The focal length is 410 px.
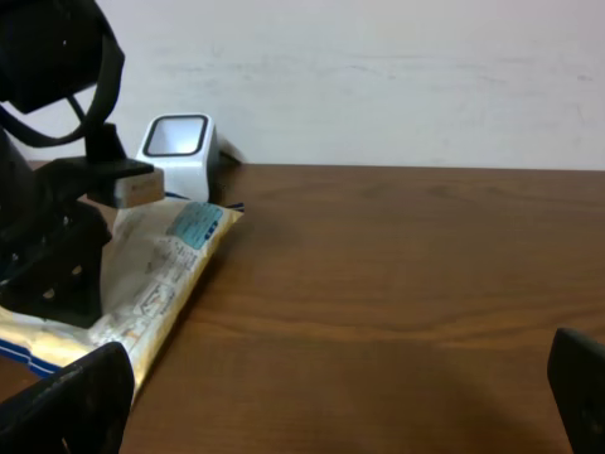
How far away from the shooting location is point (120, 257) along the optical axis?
360 mm

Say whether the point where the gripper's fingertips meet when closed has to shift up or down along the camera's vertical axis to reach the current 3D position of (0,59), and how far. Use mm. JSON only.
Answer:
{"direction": "up", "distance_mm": 117}

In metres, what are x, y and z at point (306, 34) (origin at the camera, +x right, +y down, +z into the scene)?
(0.007, -0.247, 0.524)

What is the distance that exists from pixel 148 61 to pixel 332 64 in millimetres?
254

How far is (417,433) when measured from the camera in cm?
24.7

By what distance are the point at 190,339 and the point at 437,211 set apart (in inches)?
12.16

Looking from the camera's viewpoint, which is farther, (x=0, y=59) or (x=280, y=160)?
(x=280, y=160)

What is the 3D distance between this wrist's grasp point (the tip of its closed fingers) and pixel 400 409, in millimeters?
196

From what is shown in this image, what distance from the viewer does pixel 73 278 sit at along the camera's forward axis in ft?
0.907

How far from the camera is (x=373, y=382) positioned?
0.281 metres

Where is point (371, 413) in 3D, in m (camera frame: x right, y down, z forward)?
(0.045, 0.120, 0.262)

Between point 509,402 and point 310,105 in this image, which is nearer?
point 509,402

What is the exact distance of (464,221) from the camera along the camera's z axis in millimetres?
454

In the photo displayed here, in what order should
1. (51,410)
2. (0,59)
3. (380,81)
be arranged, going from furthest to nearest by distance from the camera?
(380,81), (0,59), (51,410)

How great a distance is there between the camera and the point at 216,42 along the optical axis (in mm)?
547

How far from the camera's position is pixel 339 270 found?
1.287 ft

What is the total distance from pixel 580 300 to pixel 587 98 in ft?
1.057

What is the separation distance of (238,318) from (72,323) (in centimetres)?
11.9

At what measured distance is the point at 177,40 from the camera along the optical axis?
554 millimetres

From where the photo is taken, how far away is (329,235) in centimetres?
44.7

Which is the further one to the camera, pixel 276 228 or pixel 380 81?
pixel 380 81

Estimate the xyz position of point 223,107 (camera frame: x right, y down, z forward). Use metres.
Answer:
(-0.111, -0.170, 0.593)

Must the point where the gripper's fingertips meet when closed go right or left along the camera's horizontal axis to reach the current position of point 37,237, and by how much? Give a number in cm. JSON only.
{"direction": "left", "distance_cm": 15.8}

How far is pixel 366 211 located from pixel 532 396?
0.892 feet

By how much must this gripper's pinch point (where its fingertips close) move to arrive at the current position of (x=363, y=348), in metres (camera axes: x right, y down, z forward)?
(0.040, 0.058, 0.213)

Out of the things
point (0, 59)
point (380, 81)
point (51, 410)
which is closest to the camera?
point (51, 410)

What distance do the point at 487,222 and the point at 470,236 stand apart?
0.125ft
